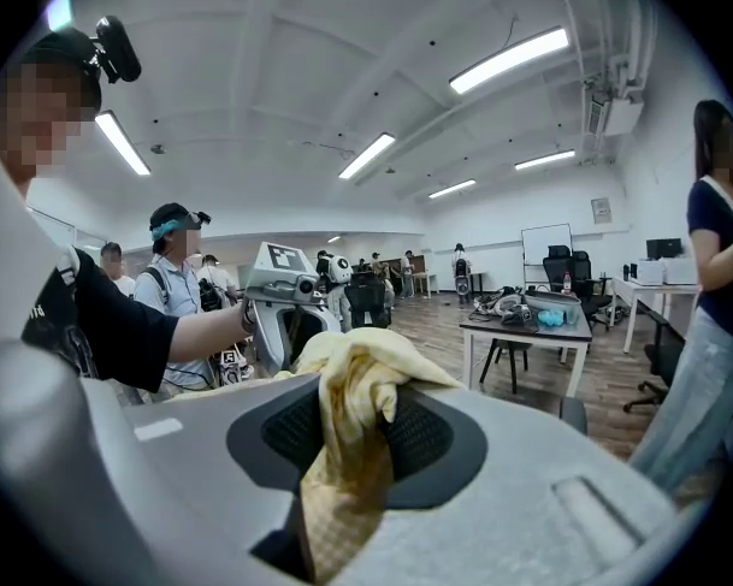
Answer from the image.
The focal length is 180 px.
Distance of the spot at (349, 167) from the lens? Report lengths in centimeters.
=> approximately 242.1 centimeters
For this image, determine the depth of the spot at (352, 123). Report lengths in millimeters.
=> approximately 2241 millimeters
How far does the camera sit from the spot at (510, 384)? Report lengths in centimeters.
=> approximately 136.7 centimeters
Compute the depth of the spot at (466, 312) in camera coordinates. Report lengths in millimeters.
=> approximately 3619 millimeters
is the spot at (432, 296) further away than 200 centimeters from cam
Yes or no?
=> yes
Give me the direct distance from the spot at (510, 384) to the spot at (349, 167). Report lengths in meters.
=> approximately 3.384 meters
